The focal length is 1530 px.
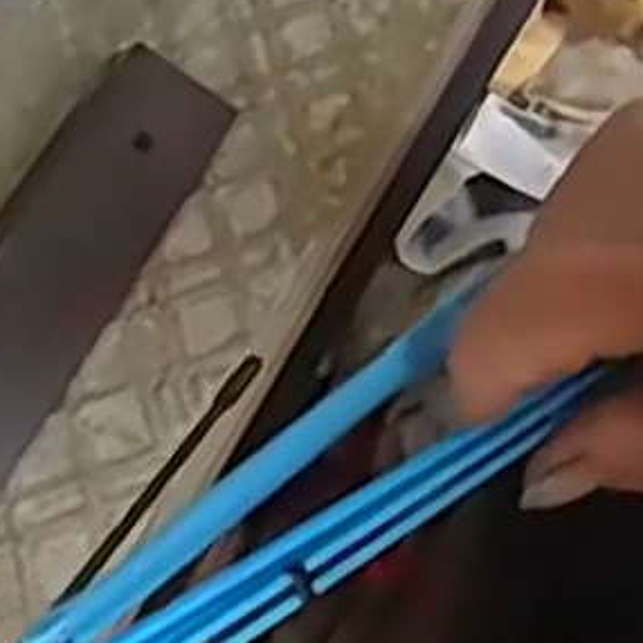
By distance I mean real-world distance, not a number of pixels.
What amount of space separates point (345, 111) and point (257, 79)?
2.9 cm

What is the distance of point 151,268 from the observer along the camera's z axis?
431mm

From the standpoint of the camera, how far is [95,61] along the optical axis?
18.19 inches

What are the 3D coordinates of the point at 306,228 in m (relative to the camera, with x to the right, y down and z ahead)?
(-0.004, -0.026, 0.426)

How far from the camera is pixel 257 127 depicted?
17.47 inches

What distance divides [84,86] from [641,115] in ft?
0.670

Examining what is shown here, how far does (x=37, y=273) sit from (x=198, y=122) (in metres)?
0.061

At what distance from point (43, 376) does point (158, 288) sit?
38 mm

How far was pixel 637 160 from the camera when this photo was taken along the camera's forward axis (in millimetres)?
298

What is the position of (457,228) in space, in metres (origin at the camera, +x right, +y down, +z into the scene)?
(0.092, -0.063, 1.034)

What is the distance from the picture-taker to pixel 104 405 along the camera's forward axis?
16.49 inches

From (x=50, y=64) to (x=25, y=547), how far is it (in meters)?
0.146

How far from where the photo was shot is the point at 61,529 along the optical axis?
1.332 ft

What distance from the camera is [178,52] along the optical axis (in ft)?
1.509

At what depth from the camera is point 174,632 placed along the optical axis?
0.895 ft

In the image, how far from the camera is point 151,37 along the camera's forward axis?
46.2cm

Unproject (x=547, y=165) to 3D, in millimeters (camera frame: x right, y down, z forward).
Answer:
(149, -103, 1003)
